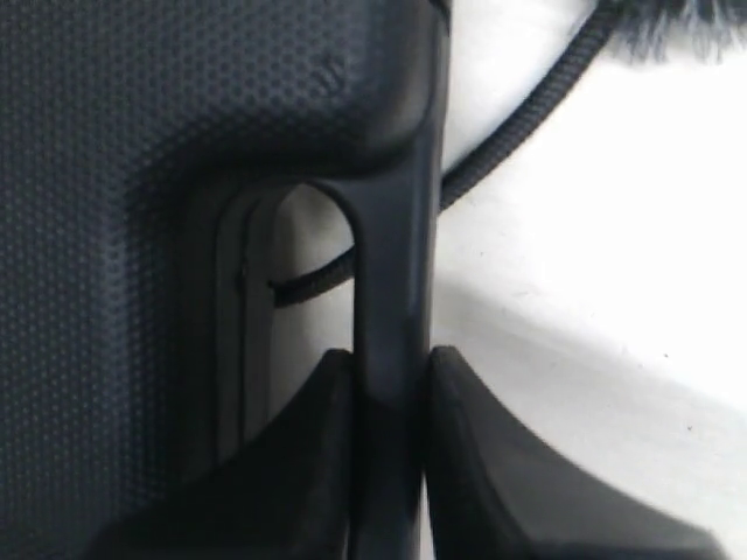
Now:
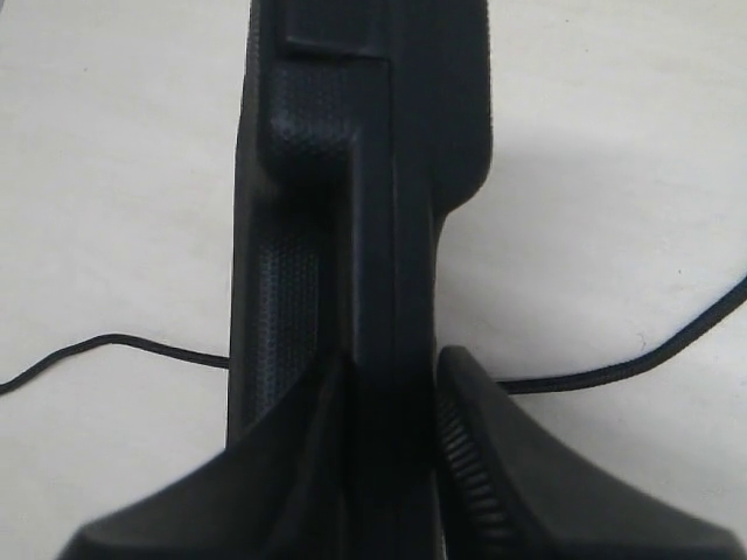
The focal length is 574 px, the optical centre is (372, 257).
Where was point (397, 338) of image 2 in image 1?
moved
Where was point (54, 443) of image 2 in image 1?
out of view
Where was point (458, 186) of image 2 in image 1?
moved
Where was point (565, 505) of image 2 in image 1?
on the gripper
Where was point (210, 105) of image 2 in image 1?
out of view
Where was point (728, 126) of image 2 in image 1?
out of view
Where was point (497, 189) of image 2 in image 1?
out of view
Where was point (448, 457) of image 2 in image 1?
on the gripper
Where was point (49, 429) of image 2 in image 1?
out of view
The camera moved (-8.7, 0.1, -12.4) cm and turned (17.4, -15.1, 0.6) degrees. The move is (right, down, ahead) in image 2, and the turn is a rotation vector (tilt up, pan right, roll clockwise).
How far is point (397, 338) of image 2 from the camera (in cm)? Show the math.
In image 1: it moved, so can't triangulate
Depth: about 10.6 cm
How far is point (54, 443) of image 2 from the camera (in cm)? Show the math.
In image 1: out of view, so can't triangulate
Depth: about 40.2 cm
